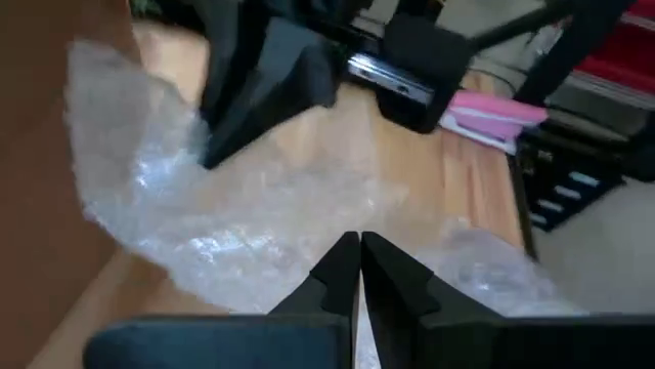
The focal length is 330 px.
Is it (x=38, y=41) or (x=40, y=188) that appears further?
(x=40, y=188)

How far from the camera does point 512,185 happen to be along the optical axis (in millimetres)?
516

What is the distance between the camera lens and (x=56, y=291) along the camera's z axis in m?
0.255

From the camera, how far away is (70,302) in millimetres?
275

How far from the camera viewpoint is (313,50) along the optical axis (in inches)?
6.56

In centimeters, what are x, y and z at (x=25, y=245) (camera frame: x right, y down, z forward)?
(-19.7, 3.7, 21.1)

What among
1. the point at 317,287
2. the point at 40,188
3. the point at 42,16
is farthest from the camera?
the point at 40,188

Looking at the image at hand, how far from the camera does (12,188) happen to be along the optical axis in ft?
0.621

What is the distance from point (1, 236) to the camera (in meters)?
0.193

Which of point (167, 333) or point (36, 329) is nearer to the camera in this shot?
point (167, 333)

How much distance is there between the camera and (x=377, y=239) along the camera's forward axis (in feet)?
0.320

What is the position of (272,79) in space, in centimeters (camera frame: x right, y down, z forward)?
(-2.9, -5.5, 16.7)

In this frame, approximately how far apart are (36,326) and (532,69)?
65.5cm

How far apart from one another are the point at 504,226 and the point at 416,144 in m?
0.176

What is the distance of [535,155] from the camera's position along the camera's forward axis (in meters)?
0.608

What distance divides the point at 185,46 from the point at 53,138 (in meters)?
0.421

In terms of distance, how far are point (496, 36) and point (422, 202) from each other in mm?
267

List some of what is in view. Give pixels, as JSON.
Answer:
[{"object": "wrap", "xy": [235, 214]}]
